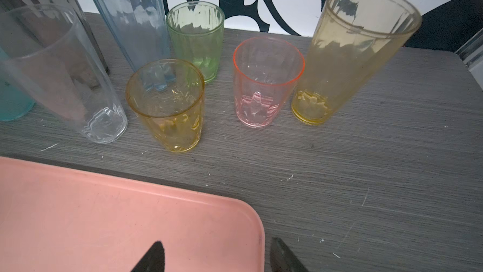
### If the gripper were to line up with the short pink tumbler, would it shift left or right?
right

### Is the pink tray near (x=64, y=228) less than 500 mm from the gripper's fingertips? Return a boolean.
true

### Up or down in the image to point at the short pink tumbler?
up

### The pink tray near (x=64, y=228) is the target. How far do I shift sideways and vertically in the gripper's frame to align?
176 mm to the left, 90 mm down

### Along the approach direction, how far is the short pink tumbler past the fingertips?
149 mm

